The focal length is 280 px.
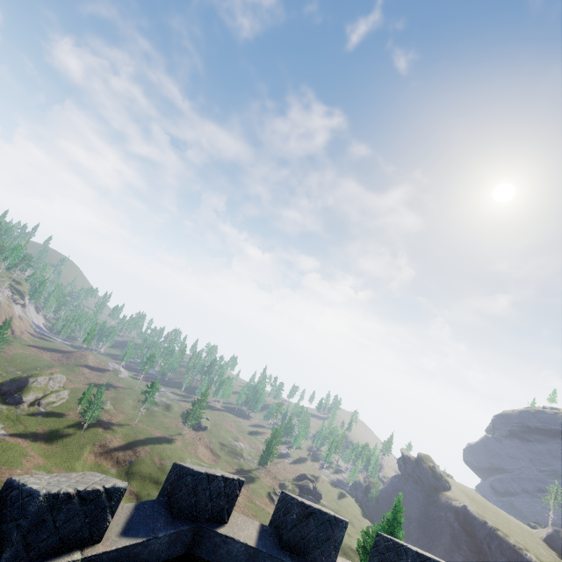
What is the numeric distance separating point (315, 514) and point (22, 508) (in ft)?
18.6

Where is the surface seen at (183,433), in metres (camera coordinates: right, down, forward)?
(-26.94, 41.92, 77.31)

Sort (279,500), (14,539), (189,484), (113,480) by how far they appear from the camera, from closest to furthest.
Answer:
(14,539)
(113,480)
(189,484)
(279,500)

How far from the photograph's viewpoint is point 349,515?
76500 mm

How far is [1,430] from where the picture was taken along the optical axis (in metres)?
49.9

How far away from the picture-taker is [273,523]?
737 cm

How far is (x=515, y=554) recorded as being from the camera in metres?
62.5

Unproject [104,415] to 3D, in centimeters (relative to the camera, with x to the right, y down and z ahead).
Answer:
(-4386, 3358, 7000)

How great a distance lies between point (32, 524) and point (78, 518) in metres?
0.60

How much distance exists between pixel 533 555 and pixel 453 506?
16.9 metres

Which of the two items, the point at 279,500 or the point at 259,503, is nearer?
the point at 279,500

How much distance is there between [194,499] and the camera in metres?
6.05

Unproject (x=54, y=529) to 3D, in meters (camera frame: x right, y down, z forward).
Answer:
(-3.29, 3.61, 4.08)

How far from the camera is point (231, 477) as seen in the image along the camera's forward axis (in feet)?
21.2

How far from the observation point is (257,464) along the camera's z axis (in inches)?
3029

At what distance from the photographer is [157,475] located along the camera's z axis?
59125 mm

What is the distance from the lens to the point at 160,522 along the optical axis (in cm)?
559

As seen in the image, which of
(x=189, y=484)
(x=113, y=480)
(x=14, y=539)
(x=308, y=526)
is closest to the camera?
(x=14, y=539)

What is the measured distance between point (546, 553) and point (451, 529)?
20247mm

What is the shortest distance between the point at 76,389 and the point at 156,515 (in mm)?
92794

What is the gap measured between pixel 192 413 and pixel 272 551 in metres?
82.3

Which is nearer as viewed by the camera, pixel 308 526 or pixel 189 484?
pixel 189 484

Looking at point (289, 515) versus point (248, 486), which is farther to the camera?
point (248, 486)
